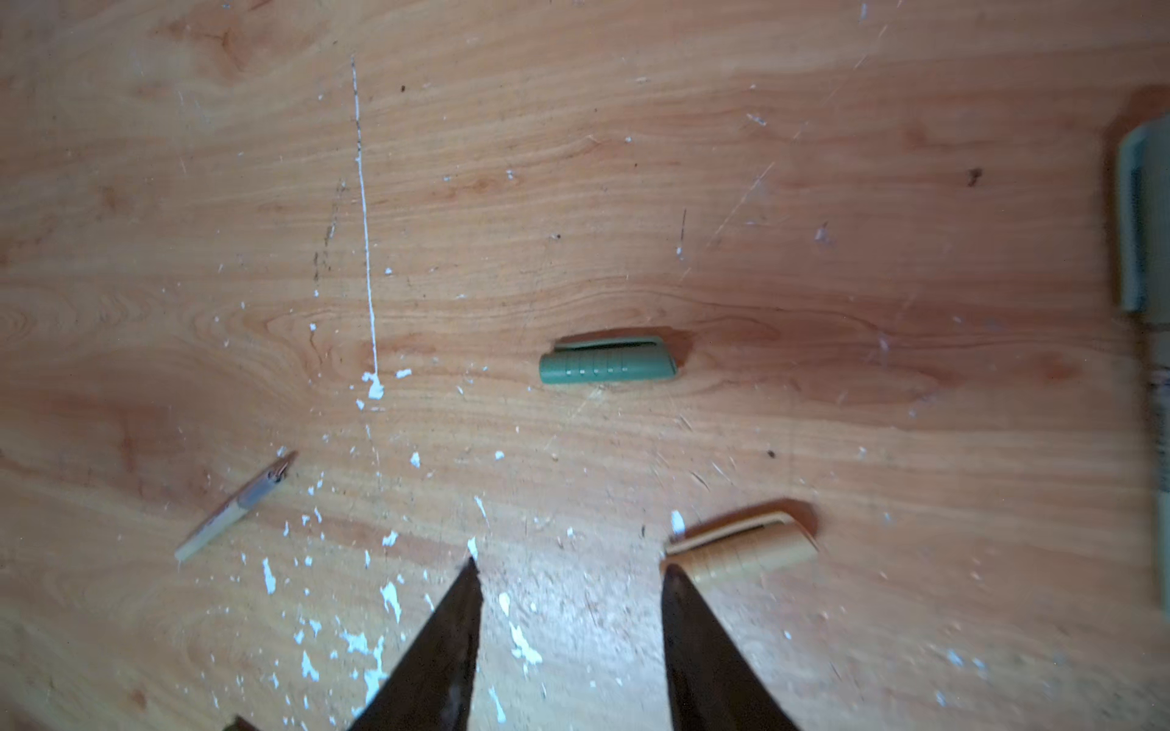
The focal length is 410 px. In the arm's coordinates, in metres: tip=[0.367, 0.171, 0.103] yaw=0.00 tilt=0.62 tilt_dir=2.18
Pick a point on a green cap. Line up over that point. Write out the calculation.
Green cap: at (605, 369)
Going straight down, the gripper lands at: (644, 485)
Gap right in the image ≈ -0.014 m
Gap up in the image ≈ 0.047 m
Image right, in the arm's axes = (cos(yaw), sin(yaw)) = (cos(0.00), sin(0.00)) = (1.000, 0.000)
Image up, in the arm's axes = (-sin(yaw), cos(yaw)) = (0.000, 1.000)
Move = gap right × image right + gap up × image up = -0.014 × (1.000, 0.000) + 0.047 × (0.000, 1.000) = (-0.014, 0.047) m
New position = tip + move = (0.367, 0.171) + (-0.014, 0.047) = (0.353, 0.218) m
Distance to move = √((-0.014)² + 0.047²) = 0.049 m
Lined up before the move (within 0.02 m)? 0.049 ≥ 0.02, so no
